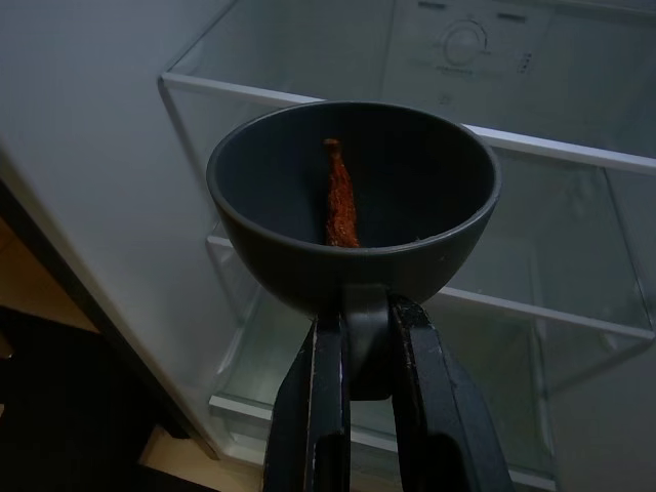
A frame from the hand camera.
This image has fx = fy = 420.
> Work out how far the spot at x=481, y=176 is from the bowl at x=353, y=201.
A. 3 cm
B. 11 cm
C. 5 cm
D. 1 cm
C
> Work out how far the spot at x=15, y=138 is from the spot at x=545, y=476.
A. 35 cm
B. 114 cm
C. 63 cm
C
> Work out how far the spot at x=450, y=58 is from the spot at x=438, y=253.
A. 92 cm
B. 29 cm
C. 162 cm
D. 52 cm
D
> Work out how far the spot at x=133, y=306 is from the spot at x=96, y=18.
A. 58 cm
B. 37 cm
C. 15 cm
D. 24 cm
D
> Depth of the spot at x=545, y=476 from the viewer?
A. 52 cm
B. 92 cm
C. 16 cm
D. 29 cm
A
